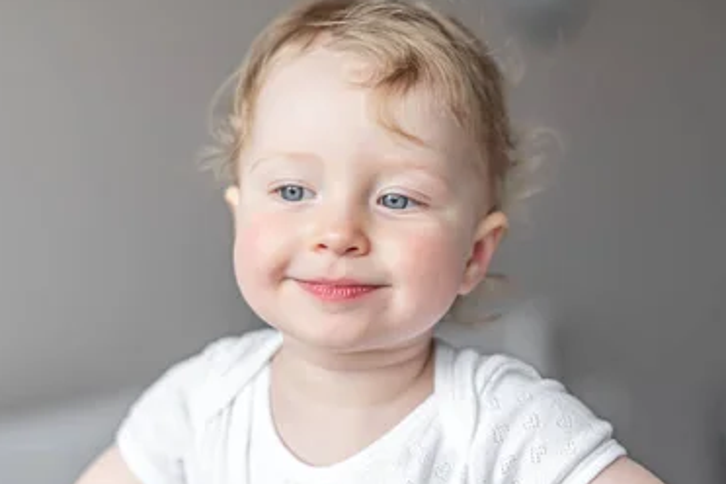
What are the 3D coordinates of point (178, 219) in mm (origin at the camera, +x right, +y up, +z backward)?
(-253, 31, -2191)

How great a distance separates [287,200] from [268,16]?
4.66 ft

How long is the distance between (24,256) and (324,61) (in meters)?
1.10

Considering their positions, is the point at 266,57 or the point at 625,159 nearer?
the point at 266,57

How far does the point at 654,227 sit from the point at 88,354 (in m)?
1.56

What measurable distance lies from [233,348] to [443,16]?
10.7 inches

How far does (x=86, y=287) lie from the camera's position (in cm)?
207

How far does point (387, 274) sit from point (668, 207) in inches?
97.8

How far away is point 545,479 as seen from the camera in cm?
94

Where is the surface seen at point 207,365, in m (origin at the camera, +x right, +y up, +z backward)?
(-0.11, -0.09, -1.10)

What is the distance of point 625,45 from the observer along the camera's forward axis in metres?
3.18

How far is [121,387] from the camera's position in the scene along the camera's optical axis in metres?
2.12

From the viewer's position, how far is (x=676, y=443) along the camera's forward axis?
3395 mm

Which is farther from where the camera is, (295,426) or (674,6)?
(674,6)

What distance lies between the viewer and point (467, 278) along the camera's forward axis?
1.02m

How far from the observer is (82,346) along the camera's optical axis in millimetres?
2058

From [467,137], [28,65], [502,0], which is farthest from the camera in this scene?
[502,0]

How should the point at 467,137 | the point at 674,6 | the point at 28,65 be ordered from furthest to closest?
the point at 674,6
the point at 28,65
the point at 467,137

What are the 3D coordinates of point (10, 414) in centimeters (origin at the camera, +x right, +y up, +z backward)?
(-43, -21, -195)

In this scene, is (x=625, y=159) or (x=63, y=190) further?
(x=625, y=159)

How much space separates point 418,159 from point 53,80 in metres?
1.16

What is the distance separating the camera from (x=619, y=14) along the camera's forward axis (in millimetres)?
3168

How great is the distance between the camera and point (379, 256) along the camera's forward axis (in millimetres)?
925
